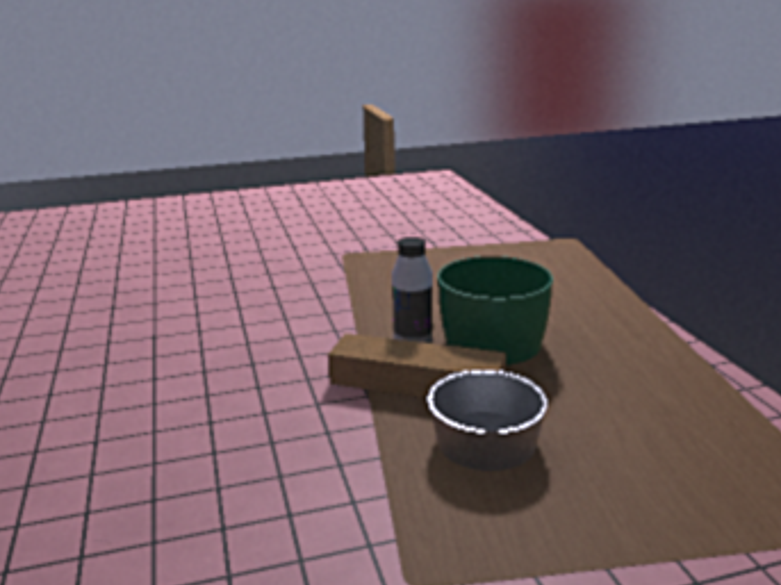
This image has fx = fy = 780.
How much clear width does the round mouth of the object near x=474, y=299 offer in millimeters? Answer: roughly 116 mm
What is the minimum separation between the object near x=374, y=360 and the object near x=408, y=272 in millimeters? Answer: roughly 40 mm
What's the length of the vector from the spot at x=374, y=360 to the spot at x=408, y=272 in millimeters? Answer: roughly 107 mm
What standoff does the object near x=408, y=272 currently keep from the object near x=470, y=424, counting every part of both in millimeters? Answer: roughly 127 mm
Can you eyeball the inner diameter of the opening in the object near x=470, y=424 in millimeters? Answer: roughly 95 mm
